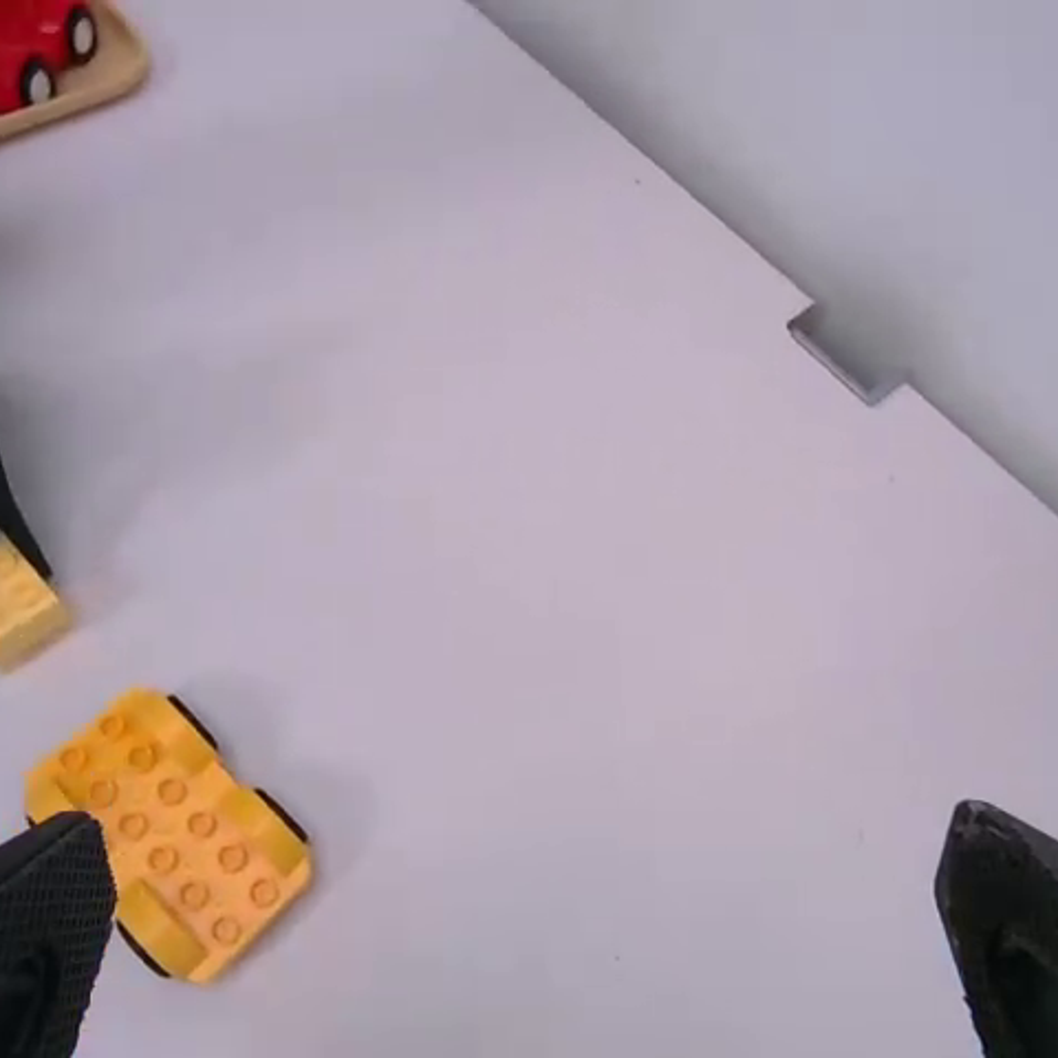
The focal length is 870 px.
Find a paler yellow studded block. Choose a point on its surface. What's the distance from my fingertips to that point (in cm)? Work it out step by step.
Where the fingertips would meet: at (522, 856), depth ≈ 9.5 cm
Paler yellow studded block: at (208, 854), depth ≈ 28.5 cm
Ahead = object depth - fingertip depth = 28.5 - 9.5 = 19.0 cm
Right of the fingertips ≈ -10.3 cm
Down from the fingertips ≈ 7.0 cm
Total distance = sqrt(ahead^2 + right^2 + down^2) = sqrt(19.0^2 + (-10.3)^2 + 7.0^2) = 22.7 cm
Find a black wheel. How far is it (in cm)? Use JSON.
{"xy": [84, 38], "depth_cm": 46.5}
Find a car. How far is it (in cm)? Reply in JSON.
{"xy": [7, 54], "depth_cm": 43.0}
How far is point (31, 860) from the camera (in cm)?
8.1
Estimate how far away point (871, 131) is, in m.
0.427
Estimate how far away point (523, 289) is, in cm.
44.9
